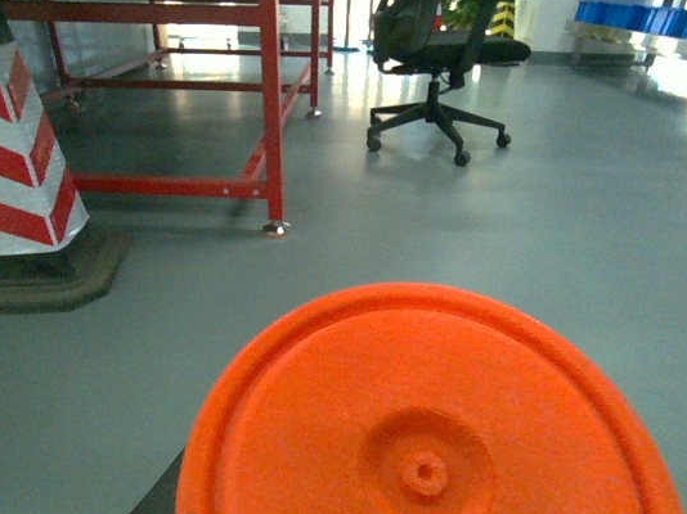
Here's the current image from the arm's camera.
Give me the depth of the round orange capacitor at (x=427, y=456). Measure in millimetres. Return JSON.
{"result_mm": 66}
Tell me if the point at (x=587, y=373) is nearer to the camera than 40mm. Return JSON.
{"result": false}
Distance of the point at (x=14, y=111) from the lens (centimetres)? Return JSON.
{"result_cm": 103}
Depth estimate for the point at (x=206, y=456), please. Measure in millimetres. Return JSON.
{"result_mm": 66}
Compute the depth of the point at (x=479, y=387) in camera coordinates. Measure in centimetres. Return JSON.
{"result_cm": 7}
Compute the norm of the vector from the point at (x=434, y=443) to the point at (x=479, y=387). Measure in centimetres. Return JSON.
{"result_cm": 1}
